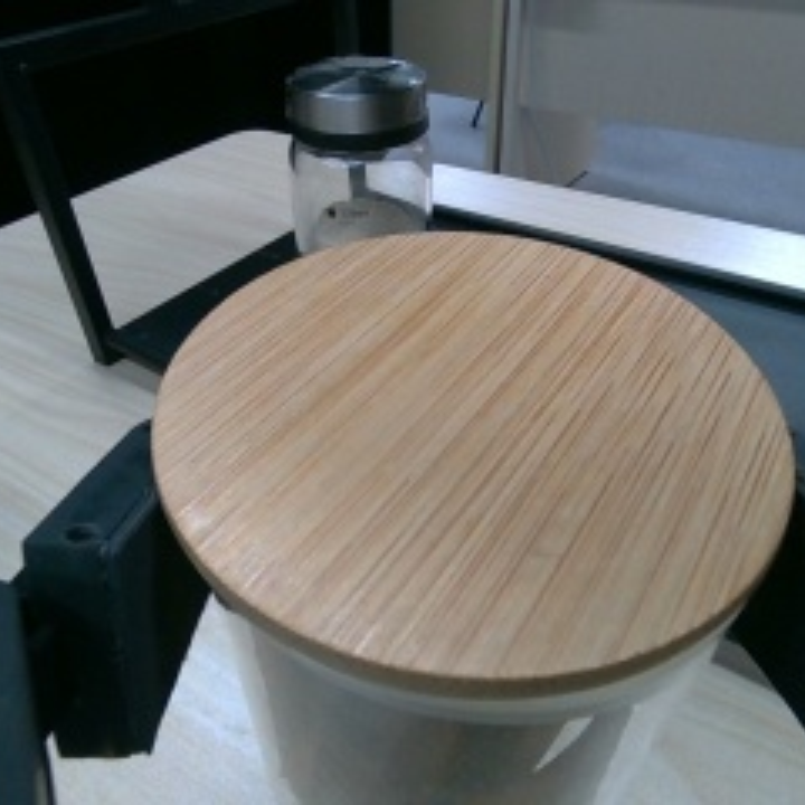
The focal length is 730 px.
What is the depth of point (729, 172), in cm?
218.6
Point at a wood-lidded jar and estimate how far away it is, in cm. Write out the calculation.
Pixel: (474, 451)
Endpoints: (169, 518), (786, 518)
Size in pixels = 786 - 169 = 617 px
Actual size ~ 5.1 cm
Distance = focal length * actual size / size in pixels = 730 * 5.1 / 617 = 6.0 cm
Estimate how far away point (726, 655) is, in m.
0.209
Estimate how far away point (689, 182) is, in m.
2.136
